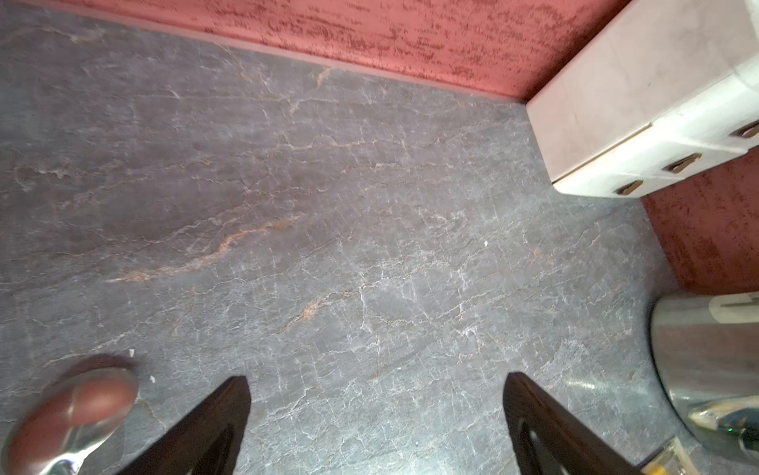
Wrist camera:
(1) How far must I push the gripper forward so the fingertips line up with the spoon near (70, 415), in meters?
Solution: 0.056 m
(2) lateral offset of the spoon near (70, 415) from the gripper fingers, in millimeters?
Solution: 225 mm left
